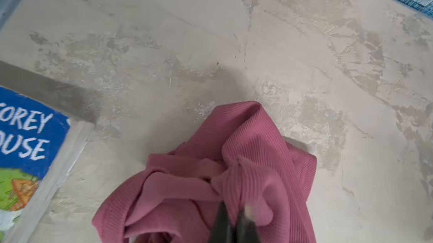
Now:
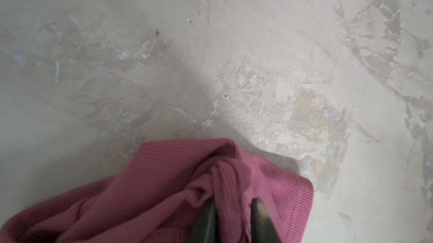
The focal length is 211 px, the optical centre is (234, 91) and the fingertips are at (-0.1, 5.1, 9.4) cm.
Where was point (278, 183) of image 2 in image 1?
[291, 152]
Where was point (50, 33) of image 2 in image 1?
[167, 64]
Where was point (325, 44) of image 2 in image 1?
[322, 68]
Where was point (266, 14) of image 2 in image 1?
[280, 51]
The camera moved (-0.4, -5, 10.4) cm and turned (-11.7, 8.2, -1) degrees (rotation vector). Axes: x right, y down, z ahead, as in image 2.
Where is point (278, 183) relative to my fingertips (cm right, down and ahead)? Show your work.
Same point in image 1: (291, 152)
Lens distortion: small
Without the rotation = (291, 152) rotated by (11.7, -8.2, 1) degrees = (257, 107)
Disparity in y = 107 - 183 = -76 px
Pixels from centre = 107 - 91 = 16 px
Depth = (focal length × move down - pixels from centre × move ahead) / disparity = (211 × (-5) - 16 × 10.4) / (-76) = (-1055 - 166.4) / (-76) = -1221.4 / (-76) = 16.1 cm
Right of the camera ≈ 3.4 cm
Down from the camera ≈ 6.7 cm
Offset = (right, down, depth) - fingertips = (3.4, 6.7, 16.1) - (-0.1, 5.1, 9.4) = (3.5, 1.6, 6.7) cm
Would closing now pinch that exact spot? no
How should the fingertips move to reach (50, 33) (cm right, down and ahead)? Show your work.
Same point in image 1: (167, 64)
Lens distortion: small
Without the rotation = (167, 64) rotated by (11.7, -8.2, 1) degrees = (128, 14)
Disparity in x = 128 - 50 = 78 px
Pixels from centre = 128 - 234 = -106 px
Depth = (focal length × move right - pixels from centre × move ahead) / disparity = (211 × (-0.4) - (-106) × 10.4) / 78 = (-84.4 - (-1102.4)) / 78 = 1018 / 78 = 13.1 cm
Right of the camera ≈ -11.4 cm
Down from the camera ≈ -3.3 cm
Offset = (right, down, depth) - fingertips = (-11.4, -3.3, 13.1) - (-0.1, 5.1, 9.4) = (-11.3, -8.4, 3.7) cm
Would closing now pinch that exact spot? no
